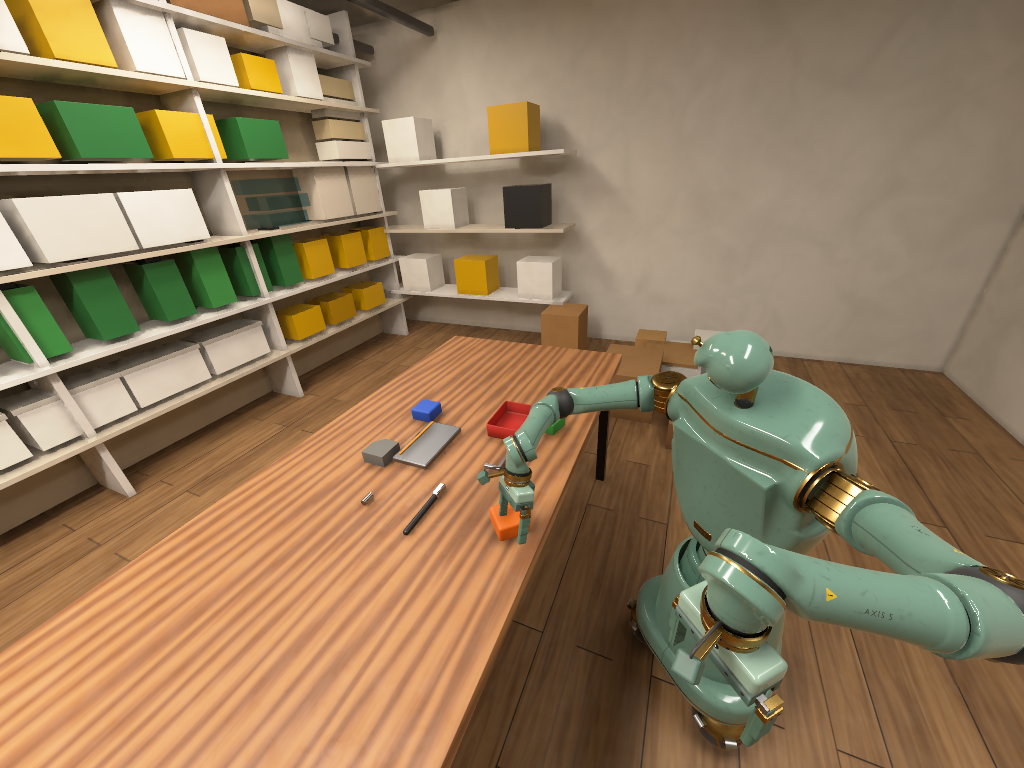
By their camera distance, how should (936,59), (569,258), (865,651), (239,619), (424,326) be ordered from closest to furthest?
1. (239,619)
2. (865,651)
3. (936,59)
4. (569,258)
5. (424,326)

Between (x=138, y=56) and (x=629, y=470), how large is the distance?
3.701 metres

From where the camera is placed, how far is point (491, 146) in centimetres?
340.3

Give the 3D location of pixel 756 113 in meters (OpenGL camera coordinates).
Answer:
(1.864, 2.062, -3.011)

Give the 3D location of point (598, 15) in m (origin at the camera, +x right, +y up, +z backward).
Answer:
(0.682, 2.907, -3.116)

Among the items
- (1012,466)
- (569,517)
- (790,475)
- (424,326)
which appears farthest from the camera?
(424,326)

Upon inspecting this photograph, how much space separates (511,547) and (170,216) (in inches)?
115.66

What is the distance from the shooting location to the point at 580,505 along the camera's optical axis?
2206mm

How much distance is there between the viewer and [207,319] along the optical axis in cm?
268.5

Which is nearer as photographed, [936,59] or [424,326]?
[936,59]

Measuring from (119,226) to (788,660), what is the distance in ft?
12.656

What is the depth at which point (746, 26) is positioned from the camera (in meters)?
2.824

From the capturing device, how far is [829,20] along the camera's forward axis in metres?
2.659

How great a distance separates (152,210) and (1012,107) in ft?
17.708

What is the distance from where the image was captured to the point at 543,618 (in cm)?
166.2

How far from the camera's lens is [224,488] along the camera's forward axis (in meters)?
2.498

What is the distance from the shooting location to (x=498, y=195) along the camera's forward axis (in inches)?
160.22

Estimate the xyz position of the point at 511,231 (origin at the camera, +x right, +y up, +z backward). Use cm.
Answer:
(-0.5, 139.9, -362.3)

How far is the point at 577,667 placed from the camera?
149.2 centimetres

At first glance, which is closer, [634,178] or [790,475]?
[790,475]

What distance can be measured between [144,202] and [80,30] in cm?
79.7

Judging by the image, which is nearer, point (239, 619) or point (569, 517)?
point (239, 619)

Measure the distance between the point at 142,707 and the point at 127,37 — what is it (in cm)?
322.0
